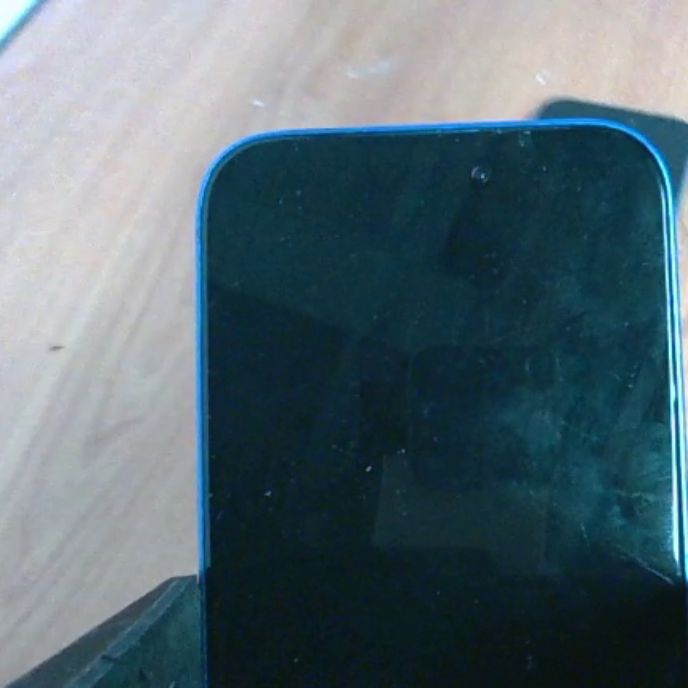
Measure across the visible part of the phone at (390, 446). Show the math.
Actual size ≈ 6.8 cm
Endpoints: (200, 450), (683, 442)
Size in the image = sqrt((683 - 200)^2 + (450 - 442)^2) = 483 px
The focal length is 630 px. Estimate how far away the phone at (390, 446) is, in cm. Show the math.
Distance from the camera = focal length * actual size / size in the image = 630 * 6.8 / 483 = 8.9 cm
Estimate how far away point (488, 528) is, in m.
0.087
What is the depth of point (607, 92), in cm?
29.5
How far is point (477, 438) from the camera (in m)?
0.088
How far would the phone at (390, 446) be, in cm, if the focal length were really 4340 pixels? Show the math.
Distance from the camera = focal length * actual size / size in the image = 4340 * 6.8 / 483 = 61.1 cm
